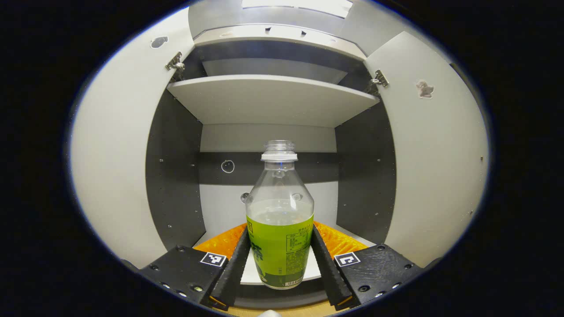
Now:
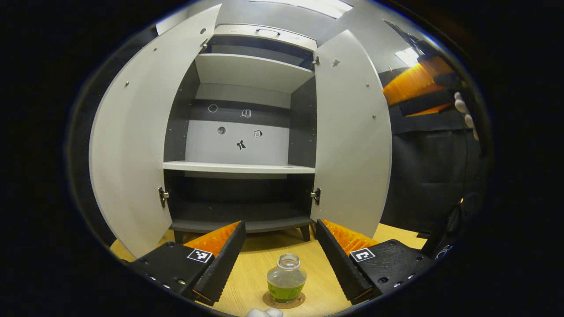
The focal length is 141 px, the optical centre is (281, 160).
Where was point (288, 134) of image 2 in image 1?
[337, 191]
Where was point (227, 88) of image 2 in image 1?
[242, 130]
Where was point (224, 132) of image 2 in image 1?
[250, 200]
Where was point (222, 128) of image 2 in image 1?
[246, 195]
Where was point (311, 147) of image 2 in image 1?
[377, 224]
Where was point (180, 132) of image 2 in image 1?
[187, 214]
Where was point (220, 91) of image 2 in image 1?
[233, 137]
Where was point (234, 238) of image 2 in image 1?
on the gripper
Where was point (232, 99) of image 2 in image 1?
[254, 148]
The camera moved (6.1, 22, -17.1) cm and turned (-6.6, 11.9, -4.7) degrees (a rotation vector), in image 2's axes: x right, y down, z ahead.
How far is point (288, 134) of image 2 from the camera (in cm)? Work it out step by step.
In image 1: (337, 191)
Lens distortion: too large to triangulate
Depth: about 68.8 cm
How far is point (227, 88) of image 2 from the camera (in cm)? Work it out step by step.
In image 1: (242, 130)
Lens distortion: too large to triangulate
Depth: about 55.3 cm
